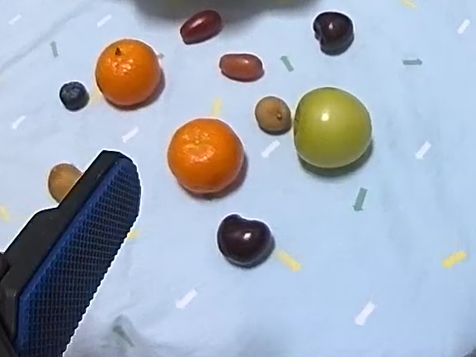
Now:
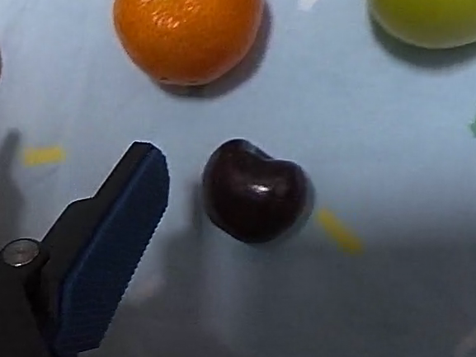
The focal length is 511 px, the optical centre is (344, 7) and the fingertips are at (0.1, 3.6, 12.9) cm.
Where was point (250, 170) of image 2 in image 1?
[240, 227]
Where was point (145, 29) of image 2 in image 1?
[187, 162]
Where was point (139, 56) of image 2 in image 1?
[182, 177]
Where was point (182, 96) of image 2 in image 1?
[204, 199]
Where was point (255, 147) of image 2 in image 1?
[242, 217]
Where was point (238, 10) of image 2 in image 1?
[232, 154]
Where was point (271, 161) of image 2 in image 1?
[250, 221]
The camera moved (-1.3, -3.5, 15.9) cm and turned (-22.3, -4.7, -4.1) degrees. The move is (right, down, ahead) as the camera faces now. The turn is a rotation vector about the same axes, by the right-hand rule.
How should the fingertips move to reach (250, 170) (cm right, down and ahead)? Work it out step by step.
In image 1: (240, 227)
Lens distortion: too large to triangulate
Depth ≈ 12.9 cm
Right of the camera ≈ -2.5 cm
Down from the camera ≈ 4.3 cm
Offset = (right, down, depth) - fingertips = (-2.5, 4.3, 12.9) - (0.1, 3.6, 12.9) = (-2.6, 0.7, 0.0) cm
Is that point where the fingertips would close? maybe
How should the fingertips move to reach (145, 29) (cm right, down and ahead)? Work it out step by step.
In image 1: (187, 162)
Lens distortion: too large to triangulate
Depth ≈ 13.6 cm
Right of the camera ≈ -5.6 cm
Down from the camera ≈ 0.6 cm
Offset = (right, down, depth) - fingertips = (-5.6, 0.6, 13.6) - (0.1, 3.6, 12.9) = (-5.7, -3.0, 0.7) cm
Is that point where the fingertips would close? no
